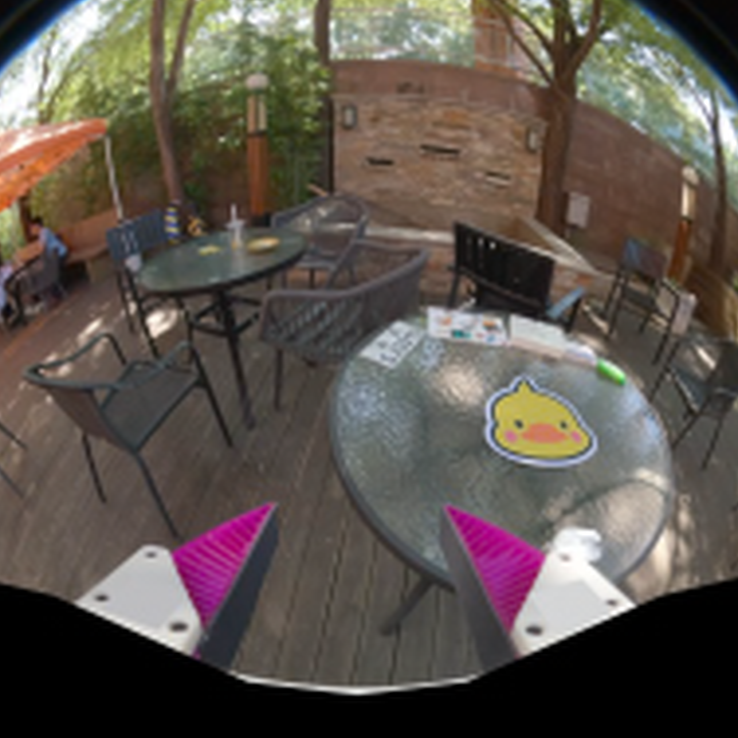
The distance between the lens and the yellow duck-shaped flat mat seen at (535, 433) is fifty-eight centimetres.
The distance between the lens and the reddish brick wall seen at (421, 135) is three hundred forty centimetres.
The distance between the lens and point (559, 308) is one hundred twenty-eight centimetres.
